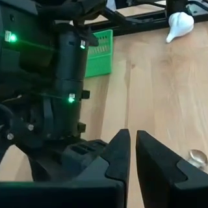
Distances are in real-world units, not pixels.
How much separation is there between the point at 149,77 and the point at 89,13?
0.260 metres

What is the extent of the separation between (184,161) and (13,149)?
393 mm

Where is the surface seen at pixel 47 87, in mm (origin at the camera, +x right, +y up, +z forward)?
(-55, 16, 210)

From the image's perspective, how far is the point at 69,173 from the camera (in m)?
0.191

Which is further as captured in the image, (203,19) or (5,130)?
(203,19)

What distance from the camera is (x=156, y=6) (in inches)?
25.69

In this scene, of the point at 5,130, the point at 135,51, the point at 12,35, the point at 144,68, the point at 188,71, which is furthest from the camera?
the point at 135,51

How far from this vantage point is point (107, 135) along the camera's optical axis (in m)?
0.368

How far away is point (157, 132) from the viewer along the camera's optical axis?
34.3 cm

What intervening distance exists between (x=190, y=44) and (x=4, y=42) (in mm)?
435

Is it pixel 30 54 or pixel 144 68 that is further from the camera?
pixel 144 68

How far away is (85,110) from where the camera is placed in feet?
1.398

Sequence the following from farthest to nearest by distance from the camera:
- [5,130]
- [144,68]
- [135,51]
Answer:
[135,51]
[144,68]
[5,130]

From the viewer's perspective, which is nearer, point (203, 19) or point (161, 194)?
point (161, 194)

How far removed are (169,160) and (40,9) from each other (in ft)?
0.578

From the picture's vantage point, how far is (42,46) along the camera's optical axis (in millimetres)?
190

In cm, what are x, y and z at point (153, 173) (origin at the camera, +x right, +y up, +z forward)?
(1.8, -2.5, 7.5)

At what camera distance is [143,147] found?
0.087 m

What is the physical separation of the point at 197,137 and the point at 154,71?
0.609 ft

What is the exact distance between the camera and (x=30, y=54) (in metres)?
0.183

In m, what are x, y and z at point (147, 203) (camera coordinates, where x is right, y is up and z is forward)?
(0.017, -0.039, 0.082)

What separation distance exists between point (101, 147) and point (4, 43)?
12.2 centimetres

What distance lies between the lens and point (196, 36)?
0.502 metres
